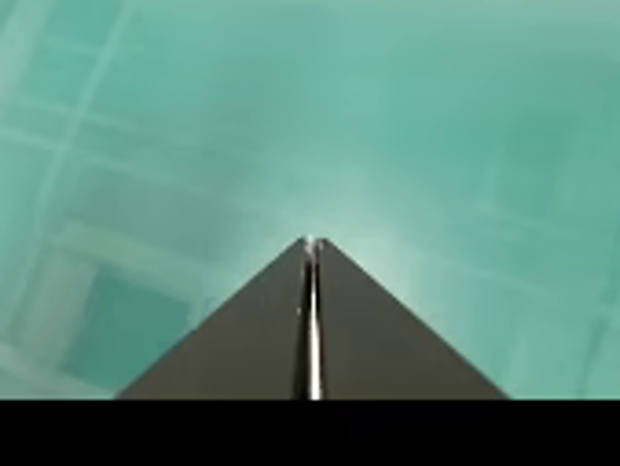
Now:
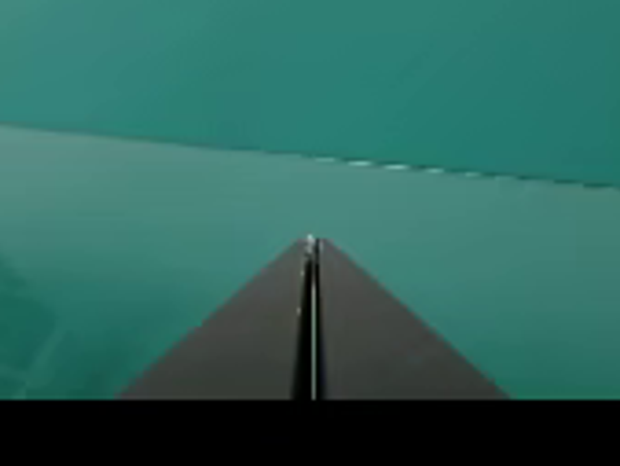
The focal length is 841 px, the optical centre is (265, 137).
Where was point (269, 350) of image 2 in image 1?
on the gripper
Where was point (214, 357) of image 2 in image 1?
on the gripper
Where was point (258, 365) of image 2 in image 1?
on the gripper
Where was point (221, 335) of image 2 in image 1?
on the gripper
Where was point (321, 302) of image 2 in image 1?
on the gripper
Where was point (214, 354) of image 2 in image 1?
on the gripper
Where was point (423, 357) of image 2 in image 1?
on the gripper
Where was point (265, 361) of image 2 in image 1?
on the gripper
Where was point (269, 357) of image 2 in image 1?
on the gripper
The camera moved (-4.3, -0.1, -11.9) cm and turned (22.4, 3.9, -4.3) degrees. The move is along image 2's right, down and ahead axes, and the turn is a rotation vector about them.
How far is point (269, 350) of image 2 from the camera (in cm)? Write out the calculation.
Same point in image 1: it moves with the camera, so can't triangulate
Estimated depth ≈ 11.6 cm
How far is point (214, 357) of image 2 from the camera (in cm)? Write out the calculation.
Same point in image 1: it moves with the camera, so can't triangulate
Estimated depth ≈ 11.4 cm
